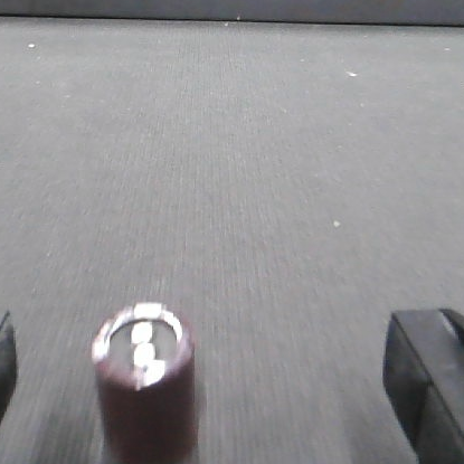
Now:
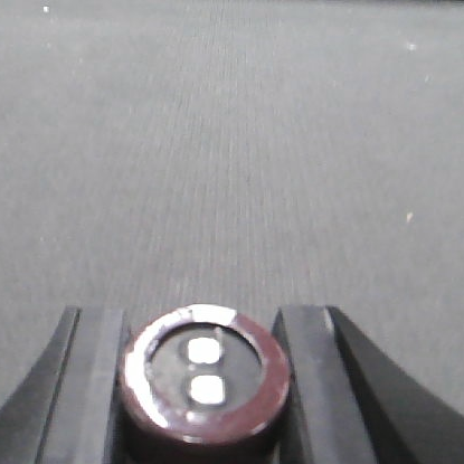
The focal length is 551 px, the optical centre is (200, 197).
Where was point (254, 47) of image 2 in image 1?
[217, 78]
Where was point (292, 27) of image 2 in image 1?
[250, 58]
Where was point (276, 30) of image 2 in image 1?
[236, 62]
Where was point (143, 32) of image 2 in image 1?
[120, 67]
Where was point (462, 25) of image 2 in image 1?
[397, 51]
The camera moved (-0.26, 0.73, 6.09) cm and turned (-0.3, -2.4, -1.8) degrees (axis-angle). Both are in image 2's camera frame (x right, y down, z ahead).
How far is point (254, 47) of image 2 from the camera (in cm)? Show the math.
In image 1: (217, 78)
Lens distortion: small
Without the rotation = (217, 78) rotated by (0.3, 2.4, 1.8) degrees = (244, 76)
Disparity in y = 76 − 47 = 29 px
Pixels from centre = 76 − 197 = -121 px
Depth = (focal length × move down − pixels from centre × move ahead) ÷ disparity = (551 × 0.73 − (-121) × 6.09) ÷ 29 = (402.23 − (-736.89)) ÷ 29 = 1139.12 ÷ 29 = 39.3 cm
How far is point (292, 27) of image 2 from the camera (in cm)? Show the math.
In image 1: (250, 58)
Lens distortion: small
Without the rotation = (250, 58) rotated by (0.3, 2.4, 1.8) degrees = (278, 56)
Disparity in y = 56 − 27 = 29 px
Pixels from centre = 56 − 197 = -141 px
Depth = (focal length × move down − pixels from centre × move ahead) ÷ disparity = (551 × 0.73 − (-141) × 6.09) ÷ 29 = (402.23 − (-858.69)) ÷ 29 = 1260.92 ÷ 29 = 43.5 cm
